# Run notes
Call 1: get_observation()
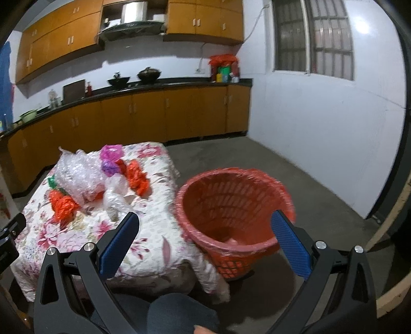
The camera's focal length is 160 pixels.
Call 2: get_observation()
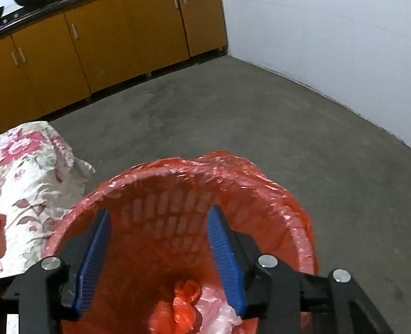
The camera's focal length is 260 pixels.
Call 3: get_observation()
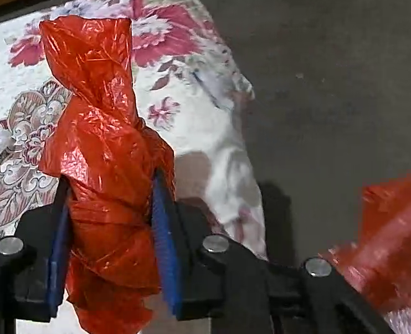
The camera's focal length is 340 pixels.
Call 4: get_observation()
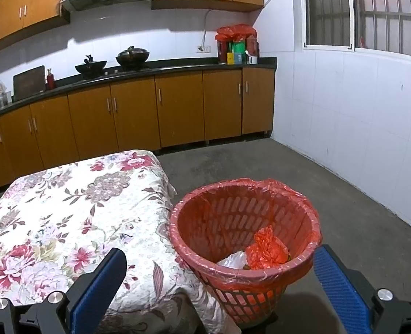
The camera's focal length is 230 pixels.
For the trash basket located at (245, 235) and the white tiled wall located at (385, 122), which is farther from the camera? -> white tiled wall
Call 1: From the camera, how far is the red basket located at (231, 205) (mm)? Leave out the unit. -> 504
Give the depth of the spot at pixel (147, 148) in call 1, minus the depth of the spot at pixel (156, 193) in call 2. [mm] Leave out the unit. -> 284
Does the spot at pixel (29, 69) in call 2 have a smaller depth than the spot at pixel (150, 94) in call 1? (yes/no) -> yes
